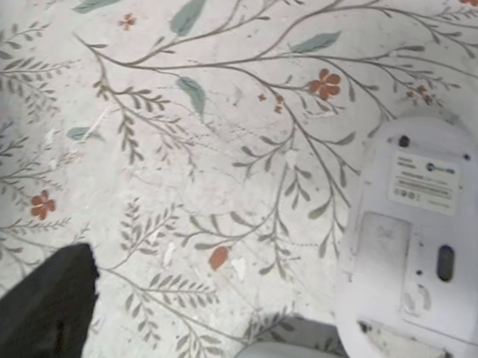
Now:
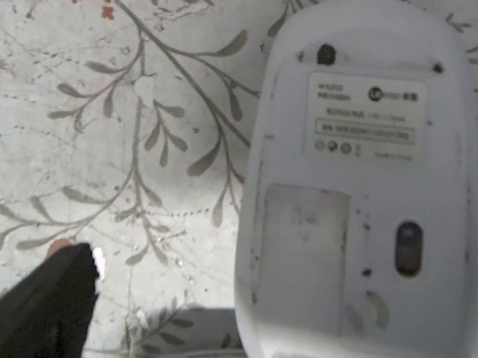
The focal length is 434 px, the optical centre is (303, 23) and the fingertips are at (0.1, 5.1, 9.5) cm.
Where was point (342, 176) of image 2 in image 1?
[408, 212]
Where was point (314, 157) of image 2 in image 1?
[392, 198]
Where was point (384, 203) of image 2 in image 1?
[432, 231]
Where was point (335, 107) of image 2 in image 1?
[406, 171]
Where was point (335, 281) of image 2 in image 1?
[399, 275]
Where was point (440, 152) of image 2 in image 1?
[466, 205]
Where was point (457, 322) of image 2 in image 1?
[474, 316]
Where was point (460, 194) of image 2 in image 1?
[477, 232]
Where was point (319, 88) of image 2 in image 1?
[398, 159]
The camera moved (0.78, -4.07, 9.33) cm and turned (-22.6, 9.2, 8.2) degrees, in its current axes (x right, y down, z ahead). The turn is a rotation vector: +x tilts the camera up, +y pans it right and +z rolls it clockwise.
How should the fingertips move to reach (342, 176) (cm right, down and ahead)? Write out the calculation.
In image 1: (408, 212)
Lens distortion: small
Without the rotation = (408, 212) rotated by (22.6, -9.2, -8.2) degrees = (342, 18)
Parallax in y = 18 - 176 = -158 px
Pixels from centre = 18 - 23 = -5 px
Depth = (focal length * move down - pixels from centre * move ahead) / parallax = (434 * (-4.07) - (-5) * 9.33) / (-158) = (-1766.38 - (-46.65)) / (-158) = -1719.73 / (-158) = 10.9 cm
Right of the camera ≈ 1.0 cm
Down from the camera ≈ 3.6 cm
From the fingertips = (right, down, depth) - fingertips = (1.0, 3.6, 10.9) - (0.1, 5.1, 9.5) = (0.9, -1.5, 1.4) cm
Would closing now pinch that exact spot? no
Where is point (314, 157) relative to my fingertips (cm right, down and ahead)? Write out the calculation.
In image 1: (392, 198)
Lens distortion: small
Without the rotation = (392, 198) rotated by (22.6, -9.2, -8.2) degrees = (327, 9)
Parallax in y = 9 - 157 = -148 px
Pixels from centre = 9 - 23 = -14 px
Depth = (focal length * move down - pixels from centre * move ahead) / parallax = (434 * (-4.07) - (-14) * 9.33) / (-148) = (-1766.38 - (-130.62)) / (-148) = -1635.76 / (-148) = 11.1 cm
Right of the camera ≈ 0.3 cm
Down from the camera ≈ 3.2 cm
From the fingertips = (right, down, depth) - fingertips = (0.3, 3.2, 11.1) - (0.1, 5.1, 9.5) = (0.2, -1.9, 1.6) cm
Would closing now pinch that exact spot? no
